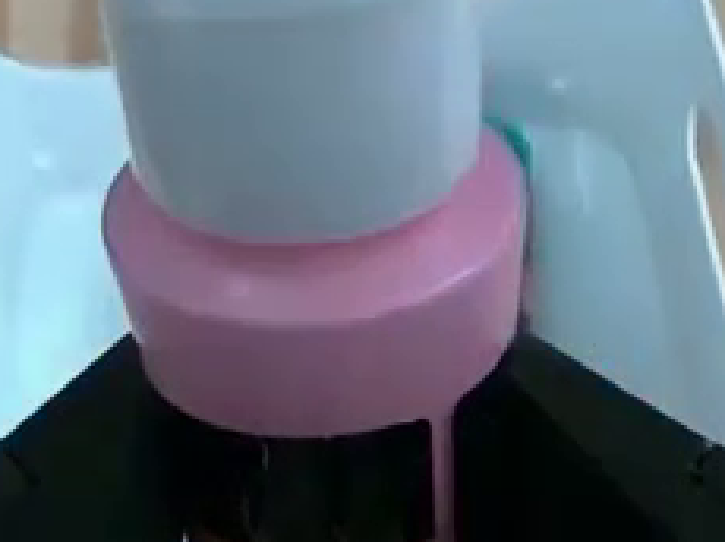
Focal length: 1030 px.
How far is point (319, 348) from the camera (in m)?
0.074
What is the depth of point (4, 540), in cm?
6.2
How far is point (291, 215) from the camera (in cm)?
7.4
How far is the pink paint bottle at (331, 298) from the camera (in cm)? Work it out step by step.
Real span ≈ 3.0 cm
Endpoints: (126, 305), (517, 292)
Apparent span = √((517 - 126)² + (305 - 292)²) = 391 px
Distance from the camera = focal length · real span / apparent span = 1030 · 3.0 / 391 = 7.9 cm
